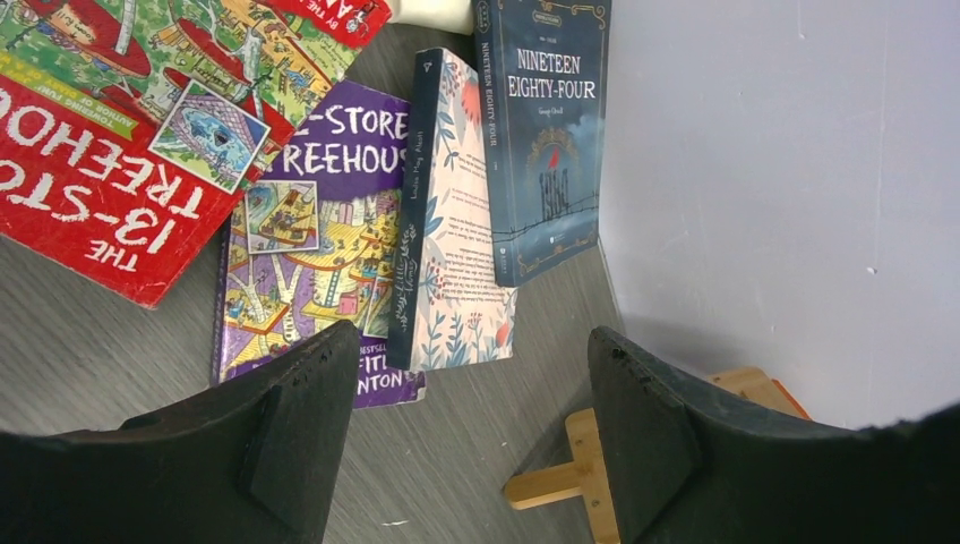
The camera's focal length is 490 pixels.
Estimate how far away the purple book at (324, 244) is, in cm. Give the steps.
Real size ≈ 10.0 cm
Edges: (224, 244), (396, 244)
Size in pixels = 396 - 224 = 172 px
Depth = focal length · real size / size in pixels = 490 · 10.0 / 172 = 28.5 cm
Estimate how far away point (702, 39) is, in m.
0.370
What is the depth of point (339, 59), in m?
0.254
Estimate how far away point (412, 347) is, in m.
0.290
